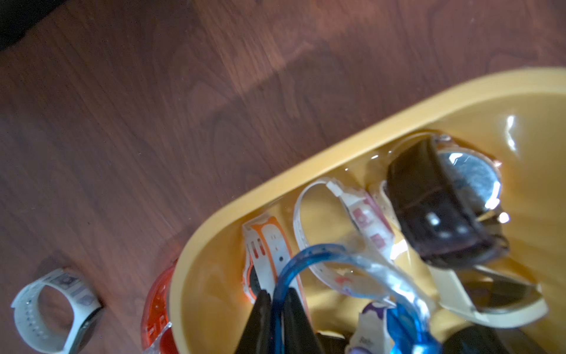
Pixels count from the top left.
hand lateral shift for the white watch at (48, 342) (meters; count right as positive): -0.214
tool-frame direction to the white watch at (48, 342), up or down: down
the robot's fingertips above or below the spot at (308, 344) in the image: above
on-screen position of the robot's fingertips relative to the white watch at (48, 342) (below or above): above
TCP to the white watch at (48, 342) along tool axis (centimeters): 3.7
